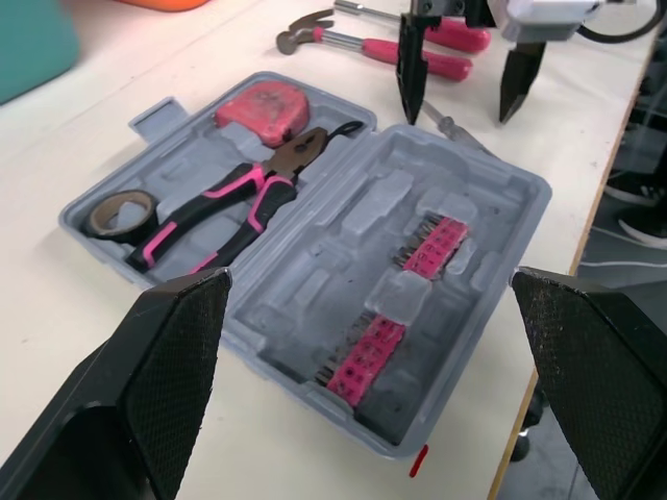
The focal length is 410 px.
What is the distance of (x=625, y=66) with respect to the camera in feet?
1.287

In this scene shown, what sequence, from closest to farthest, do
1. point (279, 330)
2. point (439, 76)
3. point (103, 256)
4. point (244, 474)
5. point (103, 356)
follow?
point (103, 356)
point (244, 474)
point (279, 330)
point (103, 256)
point (439, 76)

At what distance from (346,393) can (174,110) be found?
0.794ft

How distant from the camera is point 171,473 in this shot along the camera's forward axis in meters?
0.068

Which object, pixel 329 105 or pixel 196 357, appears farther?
pixel 329 105

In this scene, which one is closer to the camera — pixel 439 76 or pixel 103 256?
pixel 103 256

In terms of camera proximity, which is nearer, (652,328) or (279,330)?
(652,328)

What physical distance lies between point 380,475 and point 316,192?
0.166 meters

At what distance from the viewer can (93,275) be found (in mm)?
253

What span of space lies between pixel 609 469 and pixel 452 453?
14.3cm

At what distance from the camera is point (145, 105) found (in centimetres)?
35.8

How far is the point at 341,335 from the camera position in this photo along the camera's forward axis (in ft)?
0.728

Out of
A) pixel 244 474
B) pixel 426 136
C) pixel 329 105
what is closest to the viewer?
pixel 244 474

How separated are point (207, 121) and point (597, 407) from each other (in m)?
0.316

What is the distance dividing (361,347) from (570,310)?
5.32 inches

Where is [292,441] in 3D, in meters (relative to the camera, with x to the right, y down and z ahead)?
(-0.021, 0.092, 0.198)

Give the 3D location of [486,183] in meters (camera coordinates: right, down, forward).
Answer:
(0.102, -0.045, 0.280)

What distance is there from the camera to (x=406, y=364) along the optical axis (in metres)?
0.213

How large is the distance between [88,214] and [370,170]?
0.190 metres

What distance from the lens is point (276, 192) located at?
10.63 inches

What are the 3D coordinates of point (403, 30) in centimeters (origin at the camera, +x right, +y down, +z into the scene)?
(4.7, -15.3, 28.4)

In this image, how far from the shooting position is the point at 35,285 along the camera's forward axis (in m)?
0.249

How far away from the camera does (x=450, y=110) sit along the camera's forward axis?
0.348m
